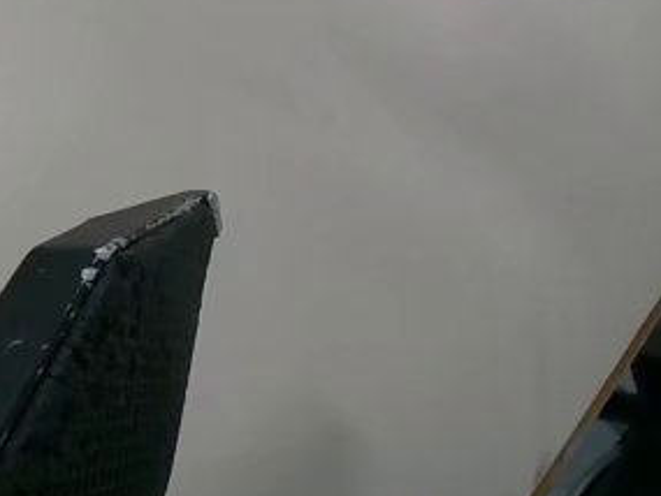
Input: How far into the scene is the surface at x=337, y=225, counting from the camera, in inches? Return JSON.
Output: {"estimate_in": 5.5}
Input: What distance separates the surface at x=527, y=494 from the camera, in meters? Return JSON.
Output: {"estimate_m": 0.142}
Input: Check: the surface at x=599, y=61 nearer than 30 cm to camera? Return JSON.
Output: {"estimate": true}
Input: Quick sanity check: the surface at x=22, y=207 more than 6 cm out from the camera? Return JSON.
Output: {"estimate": true}
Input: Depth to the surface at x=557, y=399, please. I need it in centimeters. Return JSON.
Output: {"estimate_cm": 15.0}
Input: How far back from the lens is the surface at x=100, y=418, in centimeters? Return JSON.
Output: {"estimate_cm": 7.4}
